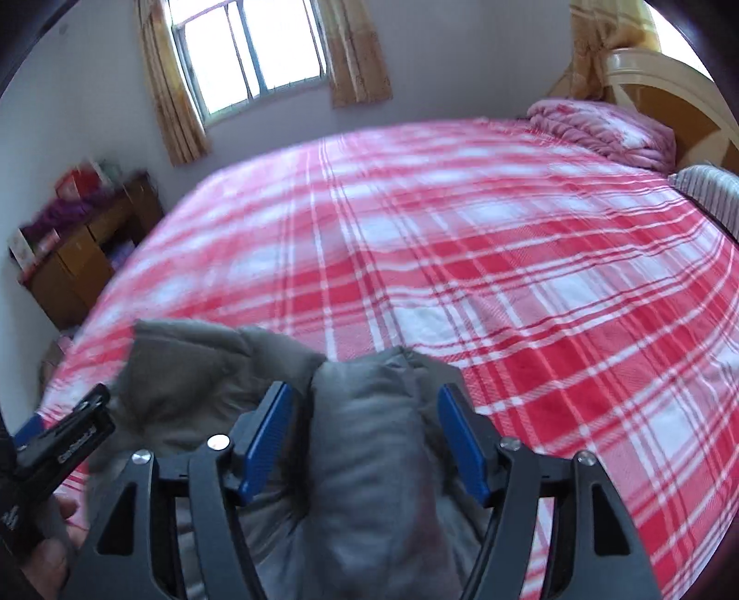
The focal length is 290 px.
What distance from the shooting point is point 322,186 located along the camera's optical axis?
0.527 meters

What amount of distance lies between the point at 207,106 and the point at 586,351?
2.359m

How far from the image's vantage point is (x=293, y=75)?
54.42 inches

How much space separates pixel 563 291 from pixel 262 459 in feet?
0.909

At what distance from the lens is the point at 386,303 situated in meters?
0.257

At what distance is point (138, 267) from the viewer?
1.599 feet

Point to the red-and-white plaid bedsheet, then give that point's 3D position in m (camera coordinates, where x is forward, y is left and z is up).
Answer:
[508, 258], at (0.270, -0.159, 0.061)

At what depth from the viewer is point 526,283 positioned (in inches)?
9.43

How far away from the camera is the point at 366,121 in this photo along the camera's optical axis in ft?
5.248

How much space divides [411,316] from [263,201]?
1.522ft

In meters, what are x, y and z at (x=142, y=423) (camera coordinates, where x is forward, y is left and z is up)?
(0.124, 0.131, -0.065)

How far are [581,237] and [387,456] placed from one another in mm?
353

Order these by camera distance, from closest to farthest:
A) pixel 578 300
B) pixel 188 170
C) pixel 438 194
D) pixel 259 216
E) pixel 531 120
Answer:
pixel 578 300
pixel 438 194
pixel 259 216
pixel 531 120
pixel 188 170

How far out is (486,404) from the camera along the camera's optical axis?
17.2cm

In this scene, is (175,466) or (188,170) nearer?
(175,466)

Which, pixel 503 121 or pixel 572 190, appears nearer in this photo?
pixel 572 190

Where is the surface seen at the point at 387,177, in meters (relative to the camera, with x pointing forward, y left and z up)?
(0.503, -0.053, 0.268)

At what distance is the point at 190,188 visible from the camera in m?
1.722
